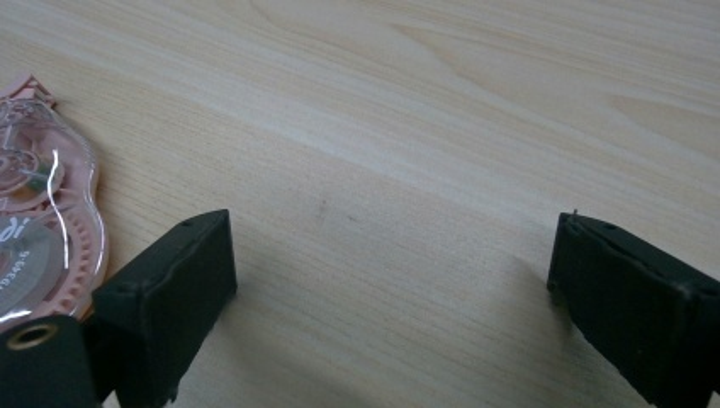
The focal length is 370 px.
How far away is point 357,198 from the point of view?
11.3 centimetres

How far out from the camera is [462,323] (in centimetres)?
9.5

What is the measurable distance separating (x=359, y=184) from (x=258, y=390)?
0.062 metres

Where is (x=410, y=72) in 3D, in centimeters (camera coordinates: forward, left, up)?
(13.9, -1.9, 4.9)

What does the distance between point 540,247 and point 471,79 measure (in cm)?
6.8

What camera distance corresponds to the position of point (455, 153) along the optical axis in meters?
0.121

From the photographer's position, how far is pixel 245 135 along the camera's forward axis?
12.4cm

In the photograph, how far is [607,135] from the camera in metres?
0.125

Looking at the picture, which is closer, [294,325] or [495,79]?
[294,325]

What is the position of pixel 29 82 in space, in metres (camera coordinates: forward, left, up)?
(0.121, 0.109, 0.040)

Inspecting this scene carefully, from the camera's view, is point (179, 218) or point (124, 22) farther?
point (124, 22)

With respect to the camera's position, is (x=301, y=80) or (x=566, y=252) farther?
(x=301, y=80)

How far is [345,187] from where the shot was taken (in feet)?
0.376

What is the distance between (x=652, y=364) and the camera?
60 mm

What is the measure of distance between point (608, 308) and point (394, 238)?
0.175 feet

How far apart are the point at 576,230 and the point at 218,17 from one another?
0.507ft

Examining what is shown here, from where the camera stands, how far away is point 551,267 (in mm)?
99
